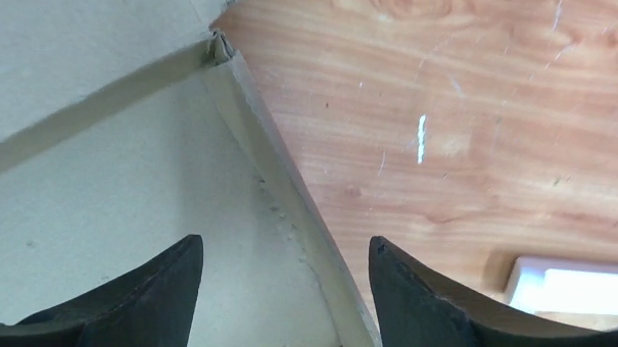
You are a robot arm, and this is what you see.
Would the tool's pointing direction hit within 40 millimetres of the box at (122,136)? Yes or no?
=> no
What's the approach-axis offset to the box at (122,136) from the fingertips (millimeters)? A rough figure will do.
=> 50 millimetres
